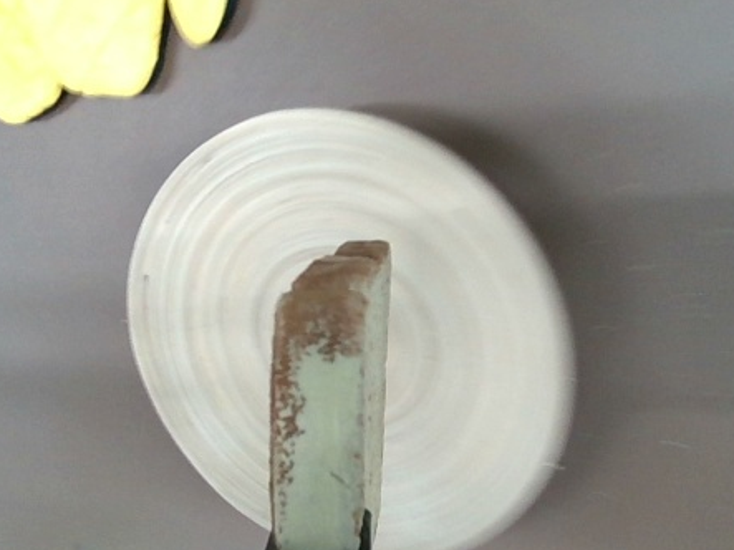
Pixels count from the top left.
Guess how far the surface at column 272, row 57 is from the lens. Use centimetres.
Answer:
It's 40.8 cm away.
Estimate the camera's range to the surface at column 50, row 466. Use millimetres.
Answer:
Approximately 610 mm.
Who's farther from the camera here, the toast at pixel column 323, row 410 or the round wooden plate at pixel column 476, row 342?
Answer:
The round wooden plate, it's more distant.
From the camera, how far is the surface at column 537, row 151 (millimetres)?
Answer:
Looks like 358 mm.
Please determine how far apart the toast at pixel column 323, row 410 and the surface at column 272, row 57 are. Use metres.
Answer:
0.339 m or so.
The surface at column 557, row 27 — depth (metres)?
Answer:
0.337 m.
